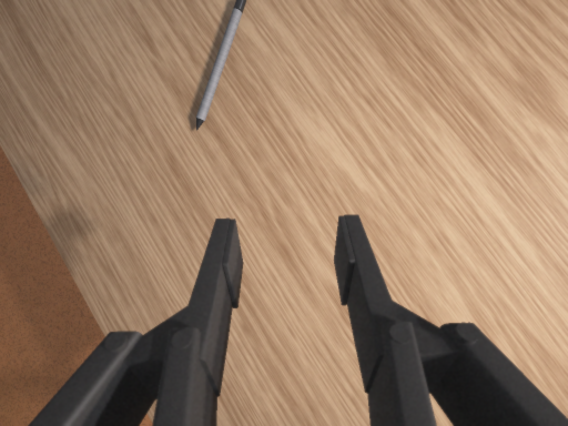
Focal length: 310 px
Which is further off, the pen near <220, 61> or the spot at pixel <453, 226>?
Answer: pen near <220, 61>
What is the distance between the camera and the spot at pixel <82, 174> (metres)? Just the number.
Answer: 0.335
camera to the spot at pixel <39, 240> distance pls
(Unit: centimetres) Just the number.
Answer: 115.7
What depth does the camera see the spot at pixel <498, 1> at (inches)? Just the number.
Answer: 9.3
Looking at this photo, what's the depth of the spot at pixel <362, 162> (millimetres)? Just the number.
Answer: 262
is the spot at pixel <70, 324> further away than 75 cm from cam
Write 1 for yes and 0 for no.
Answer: 1
